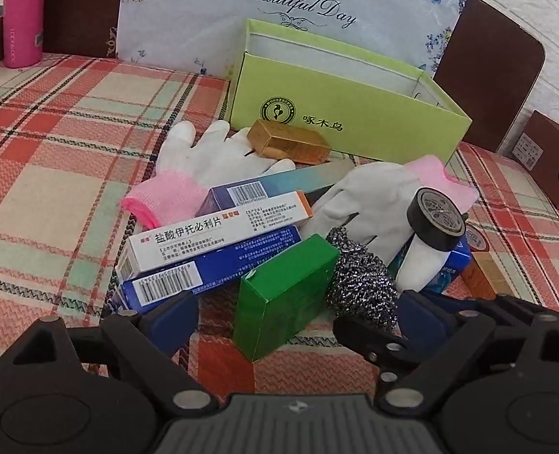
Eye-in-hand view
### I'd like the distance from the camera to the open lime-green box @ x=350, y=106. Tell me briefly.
Estimated at 36.0 cm.

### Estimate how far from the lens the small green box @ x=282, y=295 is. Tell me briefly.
Somewhere near 17.7 cm.

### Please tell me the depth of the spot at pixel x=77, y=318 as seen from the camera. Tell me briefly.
Estimated at 18.6 cm.

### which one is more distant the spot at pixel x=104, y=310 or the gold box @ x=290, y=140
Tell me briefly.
Probably the gold box @ x=290, y=140.

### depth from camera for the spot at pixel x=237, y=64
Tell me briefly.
The camera is 39.6 cm from the spot at pixel x=237, y=64.

